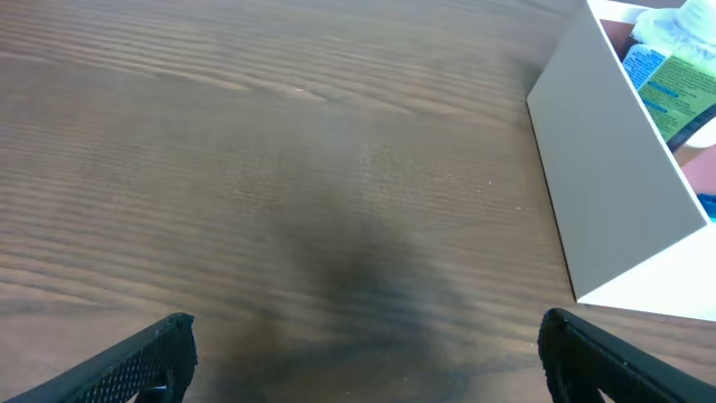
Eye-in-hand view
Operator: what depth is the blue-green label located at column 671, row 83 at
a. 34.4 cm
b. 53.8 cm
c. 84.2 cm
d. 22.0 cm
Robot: d
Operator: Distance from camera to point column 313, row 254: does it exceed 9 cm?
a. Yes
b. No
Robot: a
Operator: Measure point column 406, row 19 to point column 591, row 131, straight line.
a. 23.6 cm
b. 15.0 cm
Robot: a
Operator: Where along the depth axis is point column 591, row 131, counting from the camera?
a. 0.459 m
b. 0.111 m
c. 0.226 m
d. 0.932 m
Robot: c
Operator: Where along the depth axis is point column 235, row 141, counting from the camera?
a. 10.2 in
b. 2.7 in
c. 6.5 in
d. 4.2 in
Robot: a
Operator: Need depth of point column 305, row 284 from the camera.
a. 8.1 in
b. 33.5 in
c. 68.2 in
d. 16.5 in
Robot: a
